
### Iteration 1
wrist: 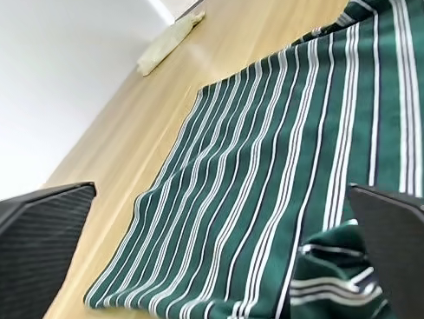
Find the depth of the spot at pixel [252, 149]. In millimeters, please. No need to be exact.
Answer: 229mm.

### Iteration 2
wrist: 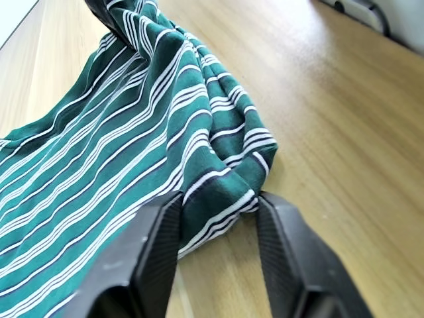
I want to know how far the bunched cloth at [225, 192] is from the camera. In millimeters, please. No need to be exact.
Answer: 83mm.
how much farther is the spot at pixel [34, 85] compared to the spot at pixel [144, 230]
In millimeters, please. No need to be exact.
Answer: 248mm.
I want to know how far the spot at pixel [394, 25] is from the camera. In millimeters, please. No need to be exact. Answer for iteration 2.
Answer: 88mm.
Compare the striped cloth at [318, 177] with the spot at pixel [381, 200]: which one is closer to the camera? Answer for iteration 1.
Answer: The spot at pixel [381, 200].
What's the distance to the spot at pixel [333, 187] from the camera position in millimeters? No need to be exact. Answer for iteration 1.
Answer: 158mm.
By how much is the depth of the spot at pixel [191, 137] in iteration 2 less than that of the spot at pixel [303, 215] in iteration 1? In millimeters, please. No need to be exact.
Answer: 63mm.
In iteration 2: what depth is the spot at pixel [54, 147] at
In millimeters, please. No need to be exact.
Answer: 200mm.
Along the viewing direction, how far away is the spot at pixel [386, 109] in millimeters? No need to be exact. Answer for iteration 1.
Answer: 167mm.
